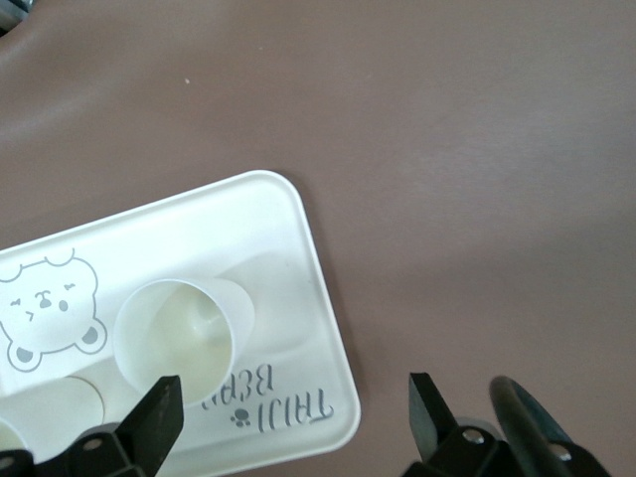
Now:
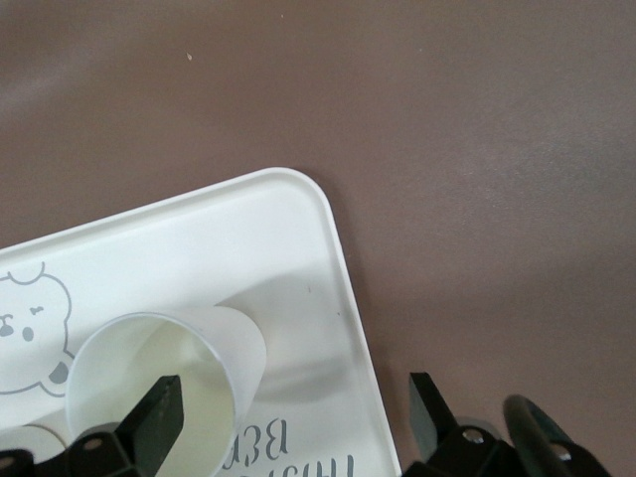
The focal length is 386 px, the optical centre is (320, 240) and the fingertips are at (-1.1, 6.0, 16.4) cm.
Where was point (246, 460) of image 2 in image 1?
[241, 396]
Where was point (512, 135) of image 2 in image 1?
[439, 142]
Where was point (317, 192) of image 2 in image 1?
[291, 189]
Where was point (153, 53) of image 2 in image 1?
[157, 78]
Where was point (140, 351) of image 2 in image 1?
[160, 312]
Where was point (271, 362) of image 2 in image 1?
[258, 320]
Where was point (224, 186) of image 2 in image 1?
[217, 185]
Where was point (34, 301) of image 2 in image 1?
[67, 279]
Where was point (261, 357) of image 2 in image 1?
[250, 316]
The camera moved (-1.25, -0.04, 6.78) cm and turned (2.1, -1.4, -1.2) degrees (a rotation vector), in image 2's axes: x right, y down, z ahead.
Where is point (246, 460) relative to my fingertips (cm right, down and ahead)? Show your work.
Same point in image 1: (241, 396)
Lens distortion: small
Without the rotation = (241, 396) rotated by (-2.1, 1.4, 1.2) degrees = (246, 410)
Shift in y = 410 − 460 = -50 px
Pixels from centre = 410 − 240 = 170 px
Depth = (focal length × move down − pixels from centre × move ahead) ÷ shift = (386 × (-0.04) − 170 × 6.78) ÷ (-50) = (-15.44 − 1152.6) ÷ (-50) = -1168.04 ÷ (-50) = 23.4 cm
Right of the camera ≈ -4.5 cm
Down from the camera ≈ 13.5 cm
From the fingertips = (right, down, depth) − fingertips = (-4.5, 13.5, 23.4) − (-1.1, 6.0, 16.4) = (-3.4, 7.5, 7.0) cm
Would the fingertips close on that exact spot? no
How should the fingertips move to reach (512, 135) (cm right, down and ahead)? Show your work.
Same point in image 1: (439, 142)
Lens distortion: small
Without the rotation = (439, 142) rotated by (-2.1, 1.4, 1.2) degrees = (450, 159)
Shift in x = 450 − 512 = -62 px
Pixels from centre = 450 − 320 = 130 px
Depth = (focal length × move right − pixels from centre × move ahead) ÷ shift = (386 × (-1.25) − 130 × 6.78) ÷ (-62) = (-482.5 − 881.4) ÷ (-62) = -1363.9 ÷ (-62) = 22.0 cm
Right of the camera = (x − centre x) × depth ÷ focal length = (512 − 320) × 22.0 ÷ 386 = 10.9 cm
Down from the camera = (y − centre y) × depth ÷ focal length = (135 − 240) × 22.0 ÷ 386 = -6.0 cm
From the fingertips = (right, down, depth) − fingertips = (10.9, -6.0, 22.0) − (-1.1, 6.0, 16.4) = (12.0, -12.0, 5.6) cm
Would the fingertips close on that exact spot? no
